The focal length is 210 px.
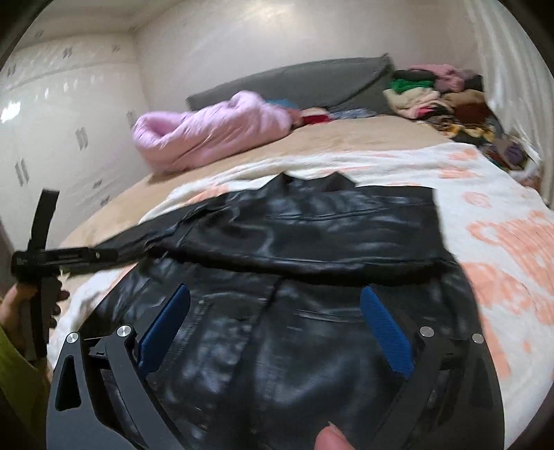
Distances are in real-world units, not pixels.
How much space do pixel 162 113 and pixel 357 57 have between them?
6.150ft

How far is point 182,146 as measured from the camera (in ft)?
3.093

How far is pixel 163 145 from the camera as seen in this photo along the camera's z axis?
89.2cm

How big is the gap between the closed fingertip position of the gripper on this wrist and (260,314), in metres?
0.080

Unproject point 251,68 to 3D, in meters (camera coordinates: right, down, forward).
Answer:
(-0.256, -1.688, 1.785)

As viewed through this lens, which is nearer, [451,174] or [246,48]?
[451,174]

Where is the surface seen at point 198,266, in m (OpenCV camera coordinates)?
(-0.112, 0.056, 0.291)

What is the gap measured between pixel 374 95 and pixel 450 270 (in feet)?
6.489

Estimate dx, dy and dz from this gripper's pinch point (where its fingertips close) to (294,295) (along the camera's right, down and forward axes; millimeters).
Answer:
(19, 33, 83)

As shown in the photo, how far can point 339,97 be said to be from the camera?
1.614 metres

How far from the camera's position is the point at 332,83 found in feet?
5.180

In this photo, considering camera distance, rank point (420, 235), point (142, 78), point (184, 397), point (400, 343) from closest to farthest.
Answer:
point (400, 343) → point (184, 397) → point (420, 235) → point (142, 78)

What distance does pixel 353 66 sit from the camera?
4.774ft

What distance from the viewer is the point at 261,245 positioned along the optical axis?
0.895 feet

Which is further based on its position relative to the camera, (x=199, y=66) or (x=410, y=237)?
(x=199, y=66)

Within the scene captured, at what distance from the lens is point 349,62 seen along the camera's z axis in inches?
57.72

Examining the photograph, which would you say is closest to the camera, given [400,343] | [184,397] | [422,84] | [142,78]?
[400,343]

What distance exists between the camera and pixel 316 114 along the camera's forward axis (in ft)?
4.965

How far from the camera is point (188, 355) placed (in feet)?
0.529

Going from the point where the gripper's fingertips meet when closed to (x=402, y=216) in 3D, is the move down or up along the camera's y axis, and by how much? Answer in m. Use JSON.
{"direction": "up", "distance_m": 0.052}

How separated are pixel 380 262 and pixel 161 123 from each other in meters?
1.274

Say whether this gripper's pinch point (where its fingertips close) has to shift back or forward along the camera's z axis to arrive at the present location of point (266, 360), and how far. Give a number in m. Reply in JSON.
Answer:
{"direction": "forward", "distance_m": 0.020}

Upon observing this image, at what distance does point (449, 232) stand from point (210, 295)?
334 mm

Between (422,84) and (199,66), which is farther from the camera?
(199,66)

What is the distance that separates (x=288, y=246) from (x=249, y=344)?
5.17 inches

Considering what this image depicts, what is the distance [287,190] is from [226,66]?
2.266 metres

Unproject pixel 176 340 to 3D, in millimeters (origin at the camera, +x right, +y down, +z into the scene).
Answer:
(-101, 114, 177)
